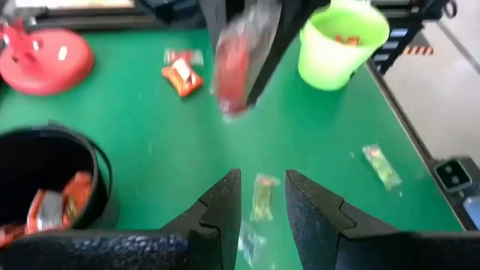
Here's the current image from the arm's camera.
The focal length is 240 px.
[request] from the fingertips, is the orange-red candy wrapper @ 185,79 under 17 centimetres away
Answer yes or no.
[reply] no
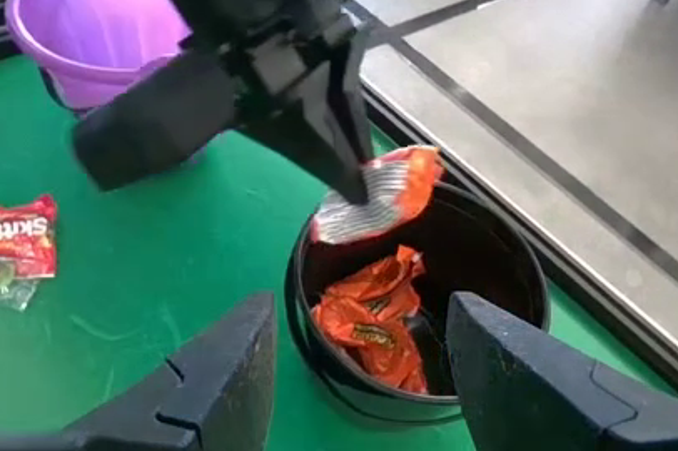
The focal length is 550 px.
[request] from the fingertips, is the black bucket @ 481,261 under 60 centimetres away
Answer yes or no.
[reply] yes
